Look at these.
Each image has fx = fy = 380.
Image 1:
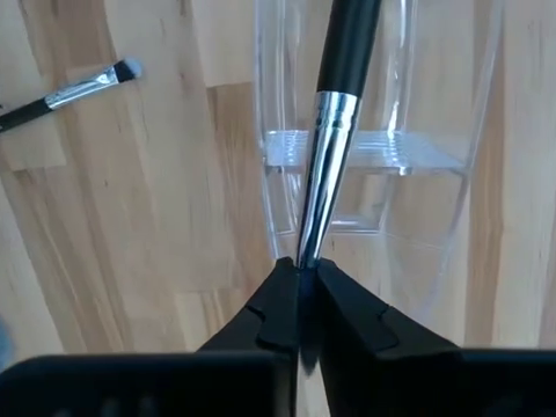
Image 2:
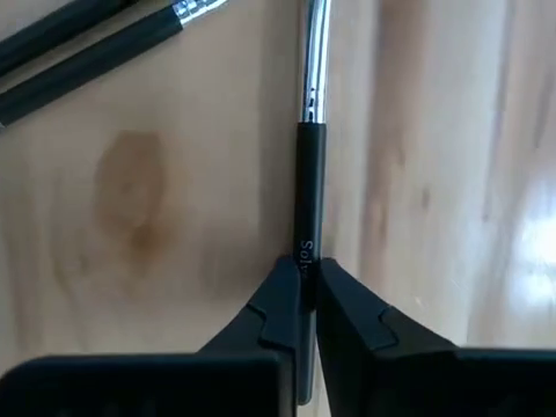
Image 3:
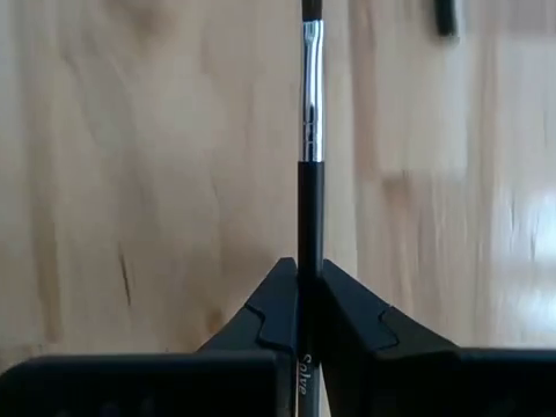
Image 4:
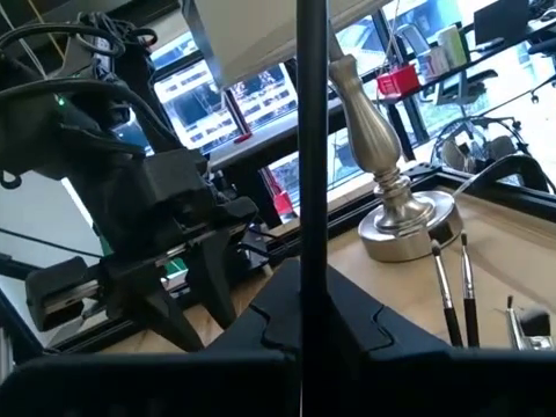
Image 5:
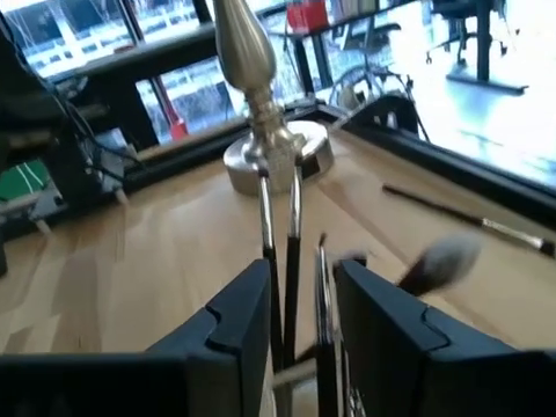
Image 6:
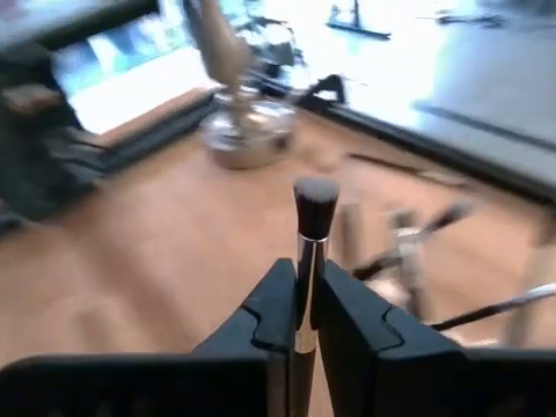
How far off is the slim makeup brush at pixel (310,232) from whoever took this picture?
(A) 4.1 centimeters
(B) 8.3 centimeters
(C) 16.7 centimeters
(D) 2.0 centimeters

(B) 8.3 centimeters

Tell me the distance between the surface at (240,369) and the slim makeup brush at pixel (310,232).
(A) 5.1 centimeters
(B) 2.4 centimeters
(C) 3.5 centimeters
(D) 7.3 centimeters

(A) 5.1 centimeters

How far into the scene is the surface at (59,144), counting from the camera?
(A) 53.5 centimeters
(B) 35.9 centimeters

(A) 53.5 centimeters

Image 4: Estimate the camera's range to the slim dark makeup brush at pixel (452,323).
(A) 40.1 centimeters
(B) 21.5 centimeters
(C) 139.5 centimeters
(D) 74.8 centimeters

(B) 21.5 centimeters

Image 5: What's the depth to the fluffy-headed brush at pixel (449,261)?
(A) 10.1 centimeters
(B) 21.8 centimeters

(A) 10.1 centimeters

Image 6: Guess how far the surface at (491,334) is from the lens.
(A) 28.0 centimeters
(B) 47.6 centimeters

(A) 28.0 centimeters

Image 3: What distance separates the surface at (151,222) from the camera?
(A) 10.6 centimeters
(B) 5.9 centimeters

(A) 10.6 centimeters

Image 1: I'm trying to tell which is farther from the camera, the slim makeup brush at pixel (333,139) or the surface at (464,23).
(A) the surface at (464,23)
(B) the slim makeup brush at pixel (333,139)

(A) the surface at (464,23)

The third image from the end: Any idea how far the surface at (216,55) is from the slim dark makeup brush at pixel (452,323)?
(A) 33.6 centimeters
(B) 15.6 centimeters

(A) 33.6 centimeters

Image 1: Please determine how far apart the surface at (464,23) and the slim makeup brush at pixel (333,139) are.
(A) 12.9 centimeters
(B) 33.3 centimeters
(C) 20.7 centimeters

(A) 12.9 centimeters

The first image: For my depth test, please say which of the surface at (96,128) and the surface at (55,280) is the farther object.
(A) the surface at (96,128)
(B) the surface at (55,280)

(B) the surface at (55,280)

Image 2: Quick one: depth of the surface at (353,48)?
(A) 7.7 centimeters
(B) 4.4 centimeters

(A) 7.7 centimeters

